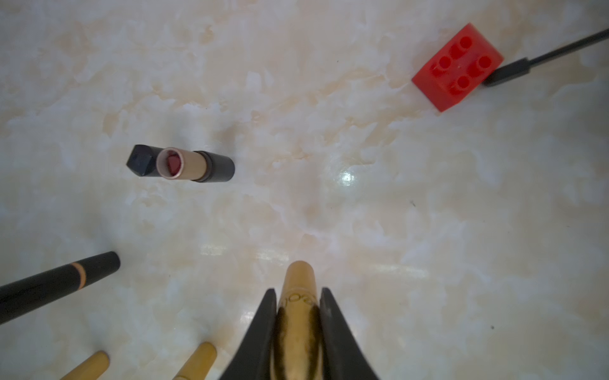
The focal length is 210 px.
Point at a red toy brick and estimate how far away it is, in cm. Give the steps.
Pixel: (468, 58)
Edges: (439, 50), (475, 87)
Apparent span = sqrt((475 - 439)^2 + (87 - 50)^2) = 52 px
Physical span ≈ 3.0 cm
Depth = focal length * physical span / apparent span = 210 * 3.0 / 52 = 12.1 cm
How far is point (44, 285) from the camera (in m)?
0.137
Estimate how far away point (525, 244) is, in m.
0.143
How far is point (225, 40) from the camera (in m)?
0.166
